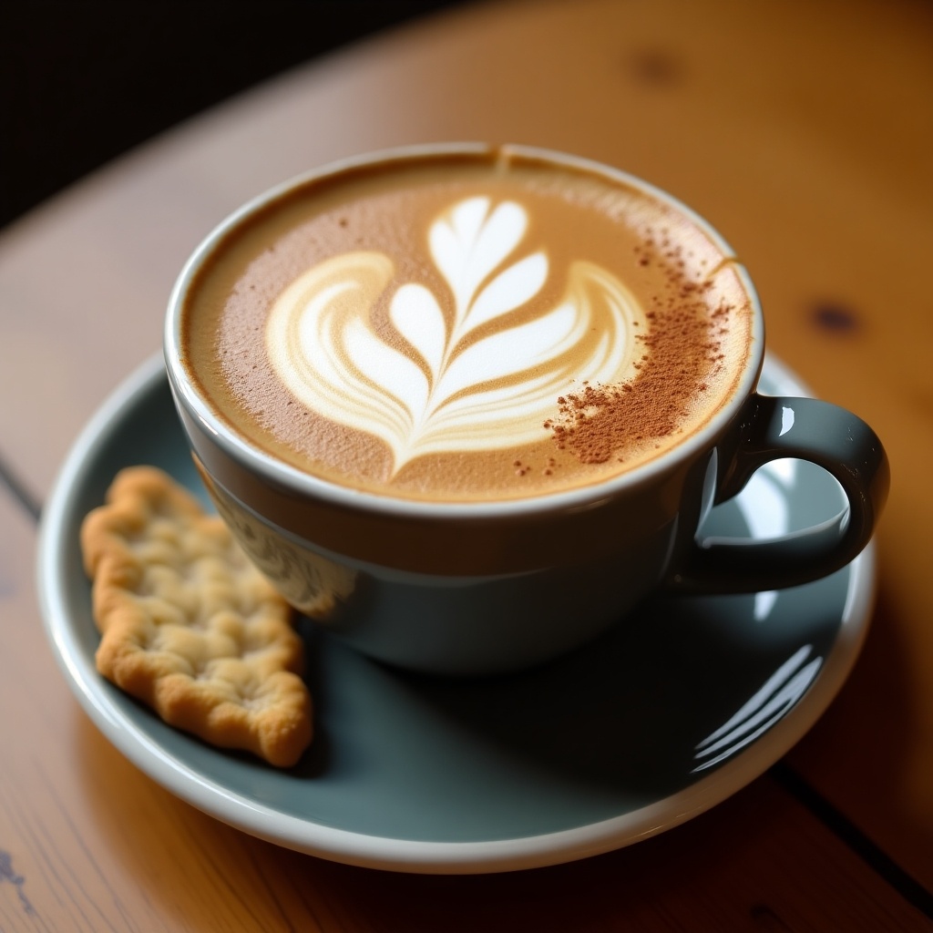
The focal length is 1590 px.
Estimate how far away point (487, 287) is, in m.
0.306
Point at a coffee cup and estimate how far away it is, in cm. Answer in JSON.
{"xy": [489, 401], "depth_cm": 28.2}
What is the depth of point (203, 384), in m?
0.280
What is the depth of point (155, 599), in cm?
29.5
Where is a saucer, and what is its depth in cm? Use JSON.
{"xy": [497, 731], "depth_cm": 28.5}
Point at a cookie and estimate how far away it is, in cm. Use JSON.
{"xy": [193, 620], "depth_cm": 29.5}
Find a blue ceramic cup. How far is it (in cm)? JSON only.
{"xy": [522, 543], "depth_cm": 25.7}
